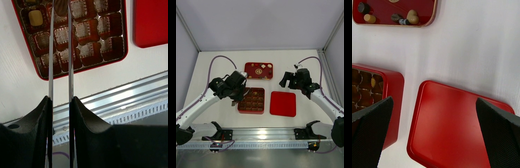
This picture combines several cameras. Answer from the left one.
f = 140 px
The distance separating the brown grid seen at column 85, row 30 from the fingertips is 8 inches.
